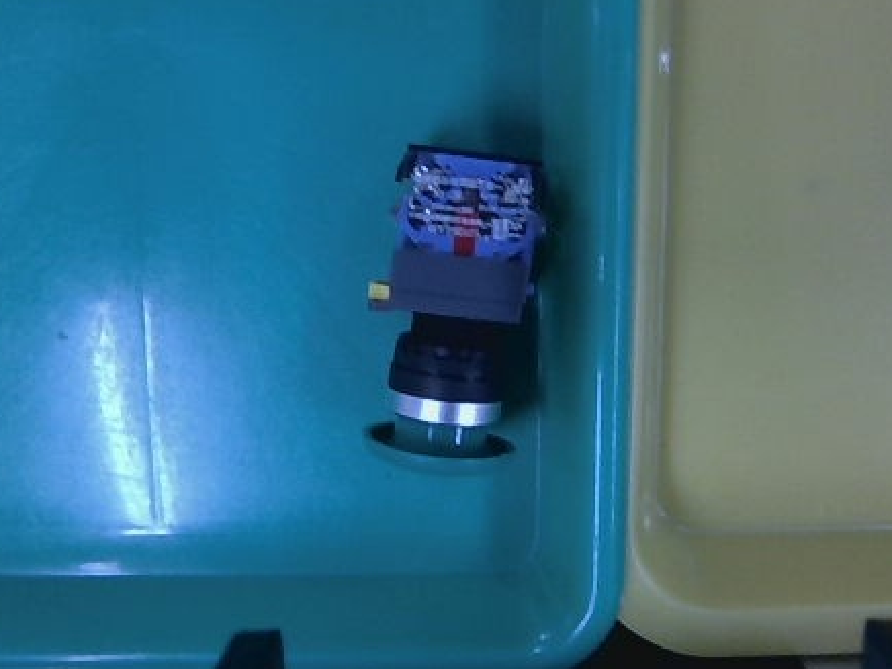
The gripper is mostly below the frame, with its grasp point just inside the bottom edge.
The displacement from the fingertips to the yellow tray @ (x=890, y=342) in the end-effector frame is 0.098m right, 0.035m up and 0.110m forward.
